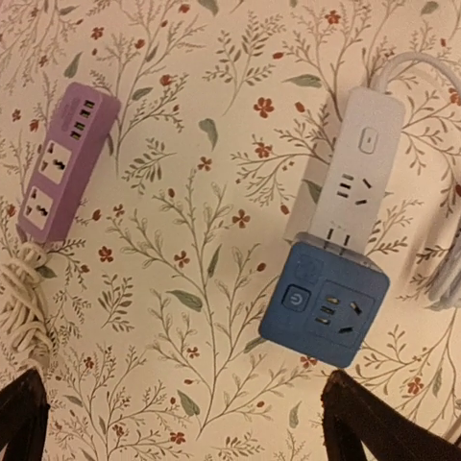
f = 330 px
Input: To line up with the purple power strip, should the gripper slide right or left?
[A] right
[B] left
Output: B
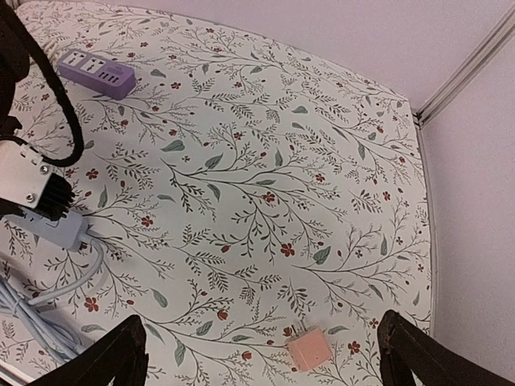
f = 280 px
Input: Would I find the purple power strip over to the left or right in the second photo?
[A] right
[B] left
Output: B
